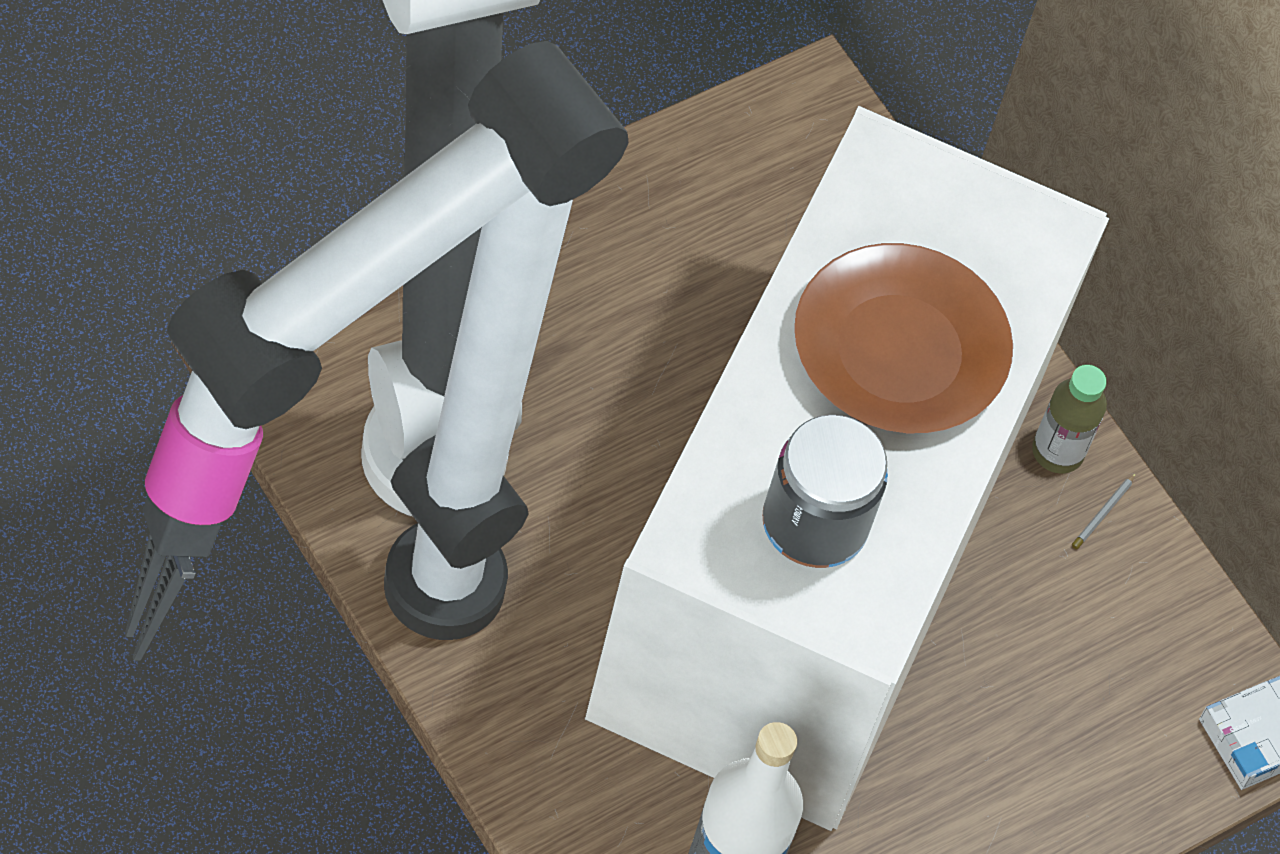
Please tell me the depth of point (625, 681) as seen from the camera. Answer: Point (625, 681) sits about 3.27 m away.
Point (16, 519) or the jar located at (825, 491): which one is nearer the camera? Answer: The jar located at (825, 491) is nearer.
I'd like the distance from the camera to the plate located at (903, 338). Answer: About 3.25 m from the camera.
